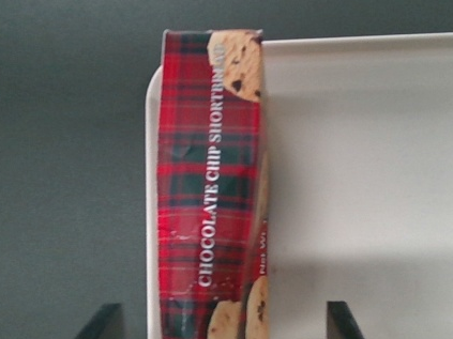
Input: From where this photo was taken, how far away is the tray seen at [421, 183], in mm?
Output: 234 millimeters.
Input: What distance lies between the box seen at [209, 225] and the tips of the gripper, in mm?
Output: 36 millimeters.
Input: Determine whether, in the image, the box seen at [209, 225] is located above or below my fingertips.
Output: Above.
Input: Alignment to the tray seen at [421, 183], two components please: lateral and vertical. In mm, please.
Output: Right: 108 millimeters; up: 36 millimeters.
